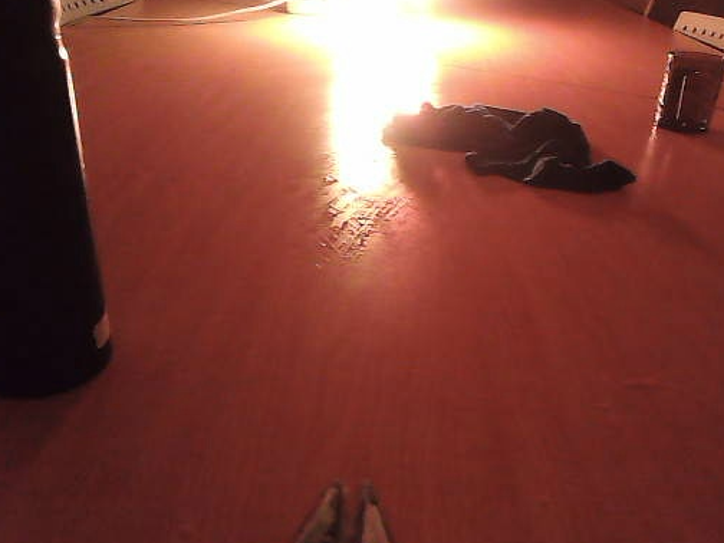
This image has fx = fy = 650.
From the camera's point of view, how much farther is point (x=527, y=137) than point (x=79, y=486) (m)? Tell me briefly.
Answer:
0.37 metres farther.
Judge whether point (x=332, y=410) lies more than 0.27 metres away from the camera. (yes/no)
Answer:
Yes
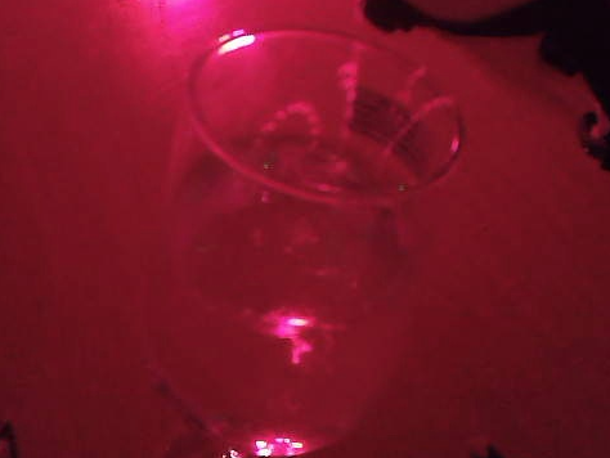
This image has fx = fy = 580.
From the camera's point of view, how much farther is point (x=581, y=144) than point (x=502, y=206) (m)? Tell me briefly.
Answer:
0.08 metres farther.
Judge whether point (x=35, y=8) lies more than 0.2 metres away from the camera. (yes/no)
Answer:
Yes
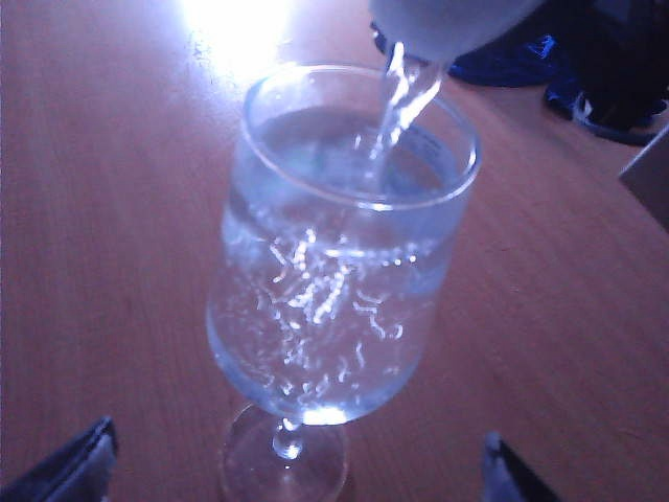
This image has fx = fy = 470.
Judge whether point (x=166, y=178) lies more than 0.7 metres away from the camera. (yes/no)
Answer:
No
